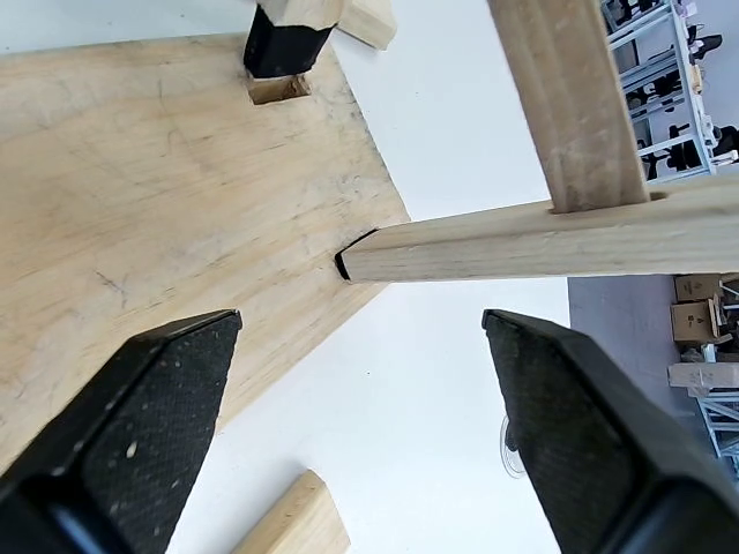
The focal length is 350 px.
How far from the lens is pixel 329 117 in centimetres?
20.1

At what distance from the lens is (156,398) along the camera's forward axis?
0.208 feet

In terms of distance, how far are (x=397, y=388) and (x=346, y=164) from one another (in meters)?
0.141

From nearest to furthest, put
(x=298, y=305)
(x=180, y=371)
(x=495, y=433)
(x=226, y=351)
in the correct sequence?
(x=180, y=371) < (x=226, y=351) < (x=298, y=305) < (x=495, y=433)

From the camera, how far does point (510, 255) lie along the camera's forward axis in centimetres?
13.3

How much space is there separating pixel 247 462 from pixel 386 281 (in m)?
0.103

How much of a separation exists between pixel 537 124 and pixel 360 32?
18.0cm

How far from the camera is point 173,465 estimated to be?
0.227 feet

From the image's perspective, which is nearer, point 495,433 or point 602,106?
point 602,106

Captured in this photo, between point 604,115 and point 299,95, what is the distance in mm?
145

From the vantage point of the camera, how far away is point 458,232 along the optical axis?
150mm

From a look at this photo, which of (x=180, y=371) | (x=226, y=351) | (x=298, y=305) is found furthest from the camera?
(x=298, y=305)

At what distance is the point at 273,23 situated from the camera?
0.440ft

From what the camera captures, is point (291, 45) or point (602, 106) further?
point (291, 45)

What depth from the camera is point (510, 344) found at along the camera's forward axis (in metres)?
0.084

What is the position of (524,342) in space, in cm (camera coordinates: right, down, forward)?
(3.4, 0.9, 7.6)

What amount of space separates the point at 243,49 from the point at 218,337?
0.505ft

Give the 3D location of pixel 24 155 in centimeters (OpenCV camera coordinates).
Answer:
(-10.8, -4.6, 11.0)

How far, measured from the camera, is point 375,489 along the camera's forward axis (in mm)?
202

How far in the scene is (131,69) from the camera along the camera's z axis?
0.437 ft

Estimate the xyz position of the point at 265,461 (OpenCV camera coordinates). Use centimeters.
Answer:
(-4.5, 7.3, 15.9)

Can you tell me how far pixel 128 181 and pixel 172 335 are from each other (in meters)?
0.090

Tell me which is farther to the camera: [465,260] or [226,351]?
[465,260]
